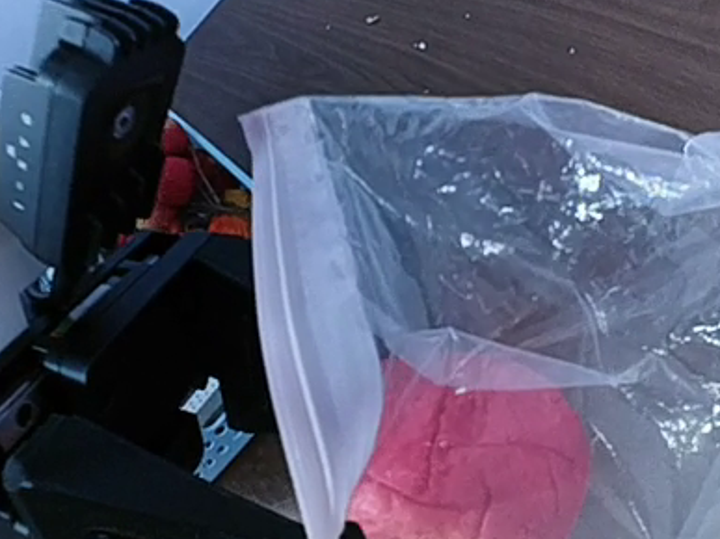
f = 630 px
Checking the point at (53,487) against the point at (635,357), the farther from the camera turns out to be the point at (635,357).
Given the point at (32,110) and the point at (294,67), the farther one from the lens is the point at (294,67).
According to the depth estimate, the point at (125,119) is 114mm from the camera.
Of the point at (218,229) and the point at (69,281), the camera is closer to the point at (69,281).
